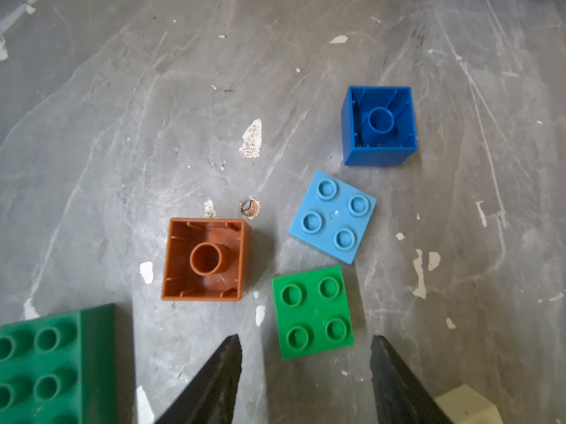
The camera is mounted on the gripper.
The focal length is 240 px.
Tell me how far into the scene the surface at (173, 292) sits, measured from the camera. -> 106 millimeters
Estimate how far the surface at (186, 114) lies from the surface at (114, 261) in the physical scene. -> 83 millimeters
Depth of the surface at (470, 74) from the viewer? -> 145 millimeters
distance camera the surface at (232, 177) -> 135 millimeters
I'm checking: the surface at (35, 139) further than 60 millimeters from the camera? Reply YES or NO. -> YES
